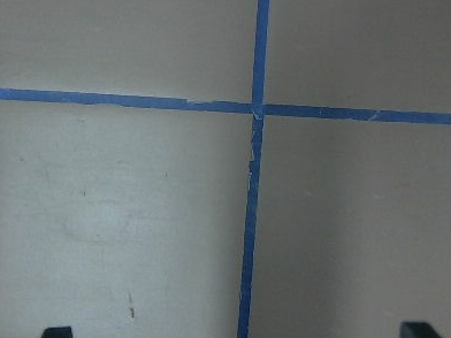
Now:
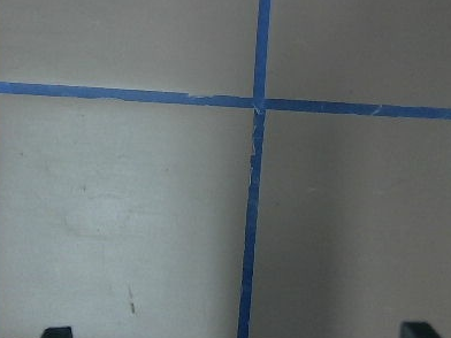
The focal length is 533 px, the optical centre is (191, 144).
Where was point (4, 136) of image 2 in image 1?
[4, 142]
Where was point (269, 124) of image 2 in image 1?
[268, 130]
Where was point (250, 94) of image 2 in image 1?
[248, 100]
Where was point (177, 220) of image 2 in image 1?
[177, 225]
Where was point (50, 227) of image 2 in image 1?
[50, 232]
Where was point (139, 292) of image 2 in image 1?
[139, 297]
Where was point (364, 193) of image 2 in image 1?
[362, 198]
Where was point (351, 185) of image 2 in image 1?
[349, 190]
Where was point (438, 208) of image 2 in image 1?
[437, 213]
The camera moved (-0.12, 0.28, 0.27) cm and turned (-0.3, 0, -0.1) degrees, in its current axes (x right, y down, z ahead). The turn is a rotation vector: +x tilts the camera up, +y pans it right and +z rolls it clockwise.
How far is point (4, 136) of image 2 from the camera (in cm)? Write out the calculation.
Match in image 1: (4, 142)
Lens distortion: small
Corrected for the turn = (4, 142) rotated by (0.3, 0, 0.1) degrees = (4, 139)
Parallax in y = 139 − 136 = 3 px, too small to triangulate
Depth by eye ≈ 47.7 cm
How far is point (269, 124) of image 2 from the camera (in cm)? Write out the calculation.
Match in image 1: (268, 130)
Lens distortion: small
Corrected for the turn = (268, 130) rotated by (0.3, 0, 0.1) degrees = (268, 127)
Parallax in y = 127 − 124 = 3 px, too small to triangulate
Depth by eye ≈ 47.3 cm
